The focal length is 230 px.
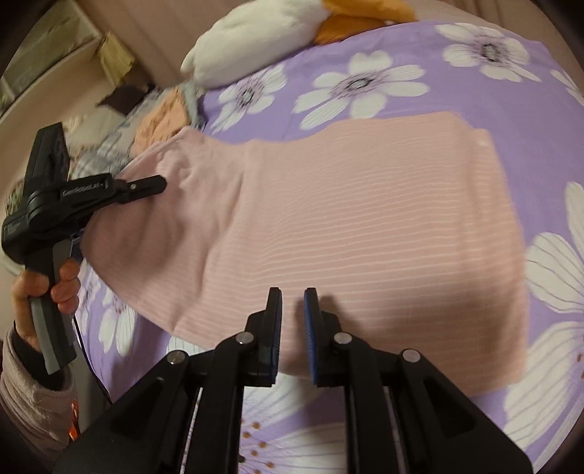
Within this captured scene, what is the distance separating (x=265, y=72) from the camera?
445 mm

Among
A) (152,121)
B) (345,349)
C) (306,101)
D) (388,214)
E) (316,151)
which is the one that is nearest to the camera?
(345,349)

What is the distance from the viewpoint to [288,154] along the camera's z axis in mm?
252

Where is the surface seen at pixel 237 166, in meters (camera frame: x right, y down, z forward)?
(-0.069, -0.090, 0.263)

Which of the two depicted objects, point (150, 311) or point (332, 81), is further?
point (332, 81)

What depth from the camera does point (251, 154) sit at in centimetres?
27.4

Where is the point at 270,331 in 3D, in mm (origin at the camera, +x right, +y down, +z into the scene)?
(-9, 38, 85)

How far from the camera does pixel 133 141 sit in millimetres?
788

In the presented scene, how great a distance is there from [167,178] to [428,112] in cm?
31.3

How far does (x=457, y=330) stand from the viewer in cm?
9.2

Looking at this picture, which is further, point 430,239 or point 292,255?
point 292,255

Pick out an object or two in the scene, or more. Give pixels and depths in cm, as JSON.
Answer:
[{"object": "pink garment", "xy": [346, 226], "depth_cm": 15.9}]

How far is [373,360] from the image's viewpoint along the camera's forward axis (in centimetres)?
6.5

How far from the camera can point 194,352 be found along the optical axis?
172 millimetres

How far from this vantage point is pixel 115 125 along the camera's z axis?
919 millimetres

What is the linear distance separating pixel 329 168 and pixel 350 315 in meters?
0.137

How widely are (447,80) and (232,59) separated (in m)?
0.489

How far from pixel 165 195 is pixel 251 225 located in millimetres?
101
